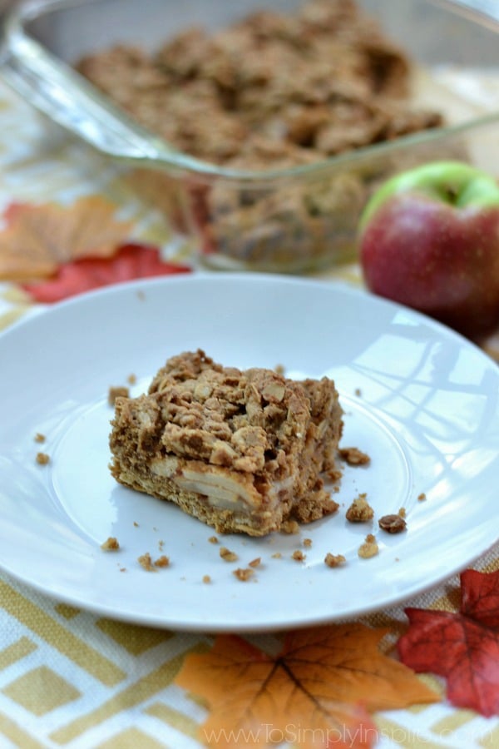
Width of the baked dessert in dish seen at column 229, row 444 please.
(1) 138 mm
(2) 39 mm
(3) 261 mm
(4) 73 mm
(4)
Camera distance of the artificial maple leaf seen at column 102, row 273?
(1) 631 mm
(2) 297 mm
(1)
Checking: how far is the baked dessert in dish seen at column 229, row 444 from my camera right now?
(1) 456 mm
(2) 901 mm
(1)
